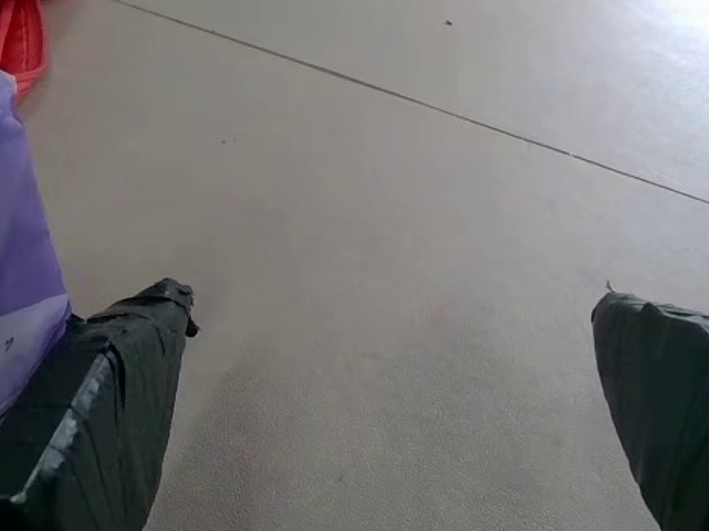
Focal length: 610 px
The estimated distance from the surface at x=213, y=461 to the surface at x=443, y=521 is 49 mm.
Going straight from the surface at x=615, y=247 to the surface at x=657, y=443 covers 124 mm.
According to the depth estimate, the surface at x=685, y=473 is 75 mm from the camera.
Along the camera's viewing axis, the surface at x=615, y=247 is 194 mm out.
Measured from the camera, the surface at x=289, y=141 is 205 mm away.
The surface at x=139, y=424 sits 73 mm from the camera.
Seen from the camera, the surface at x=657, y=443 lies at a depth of 81 mm.
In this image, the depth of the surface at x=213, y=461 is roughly 124 mm.
